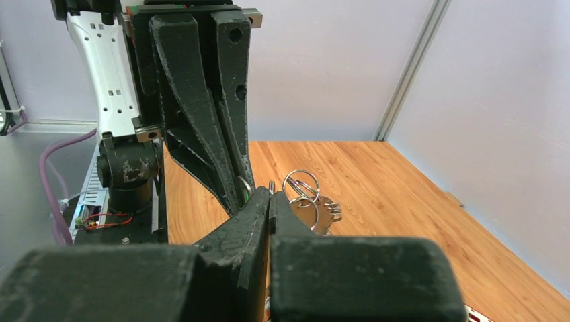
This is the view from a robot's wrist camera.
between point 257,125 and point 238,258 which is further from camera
point 257,125
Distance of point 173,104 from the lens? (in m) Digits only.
0.179
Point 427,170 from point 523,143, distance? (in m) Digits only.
0.255
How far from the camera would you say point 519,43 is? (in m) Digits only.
0.629
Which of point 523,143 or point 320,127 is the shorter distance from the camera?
point 523,143
